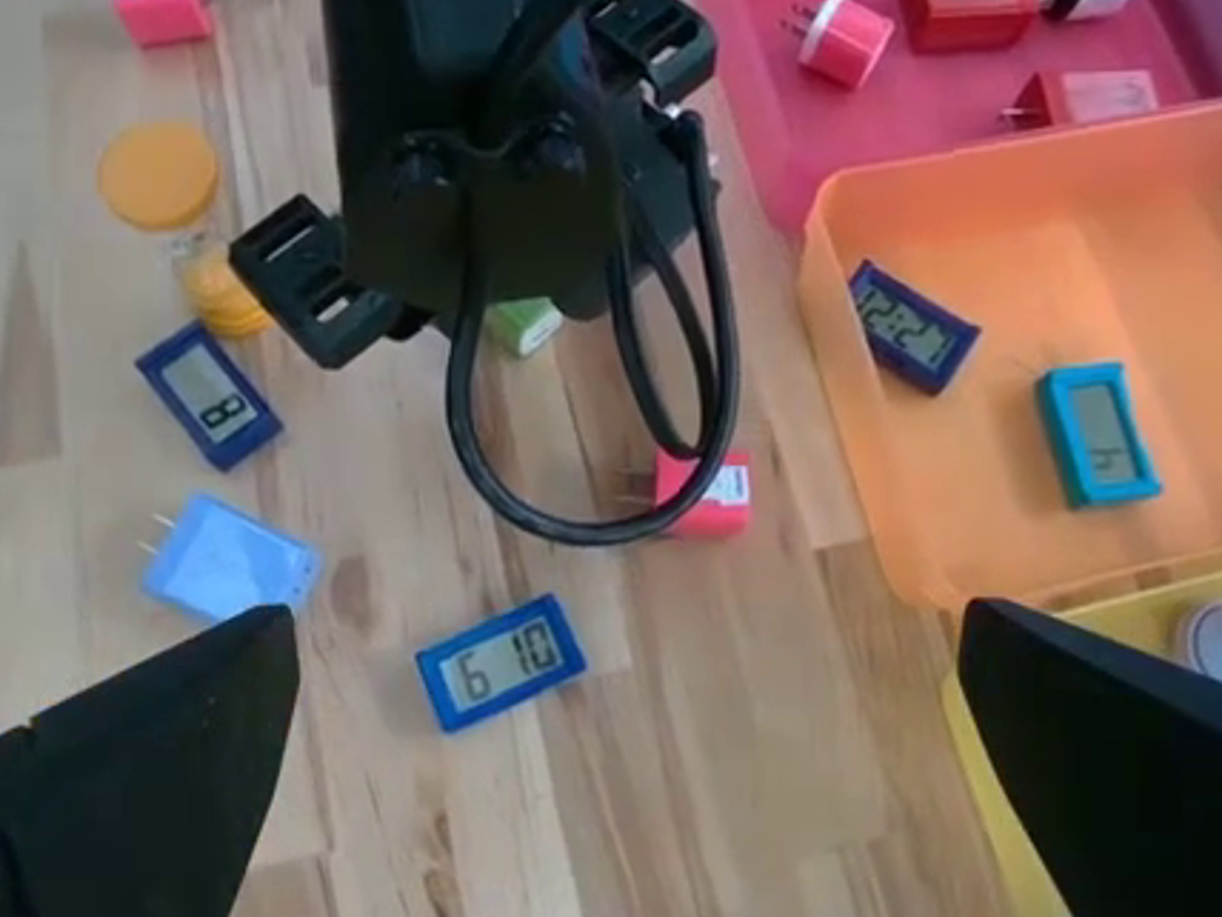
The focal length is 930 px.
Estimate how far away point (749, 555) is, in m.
0.40
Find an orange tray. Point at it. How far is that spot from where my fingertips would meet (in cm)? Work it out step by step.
Where the fingertips would meet: at (648, 634), depth ≈ 10.9 cm
Orange tray: at (1109, 238), depth ≈ 44.8 cm
Ahead = object depth − fingertip depth = 44.8 − 10.9 = 33.9 cm
Right of the fingertips ≈ 25.8 cm
Down from the fingertips ≈ -13.4 cm
Straight-line distance = √(ahead² + right² + down²) = √(33.9² + 25.8² + (-13.4)²) = 44.7 cm
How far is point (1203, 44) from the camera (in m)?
0.47
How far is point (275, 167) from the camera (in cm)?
45.7
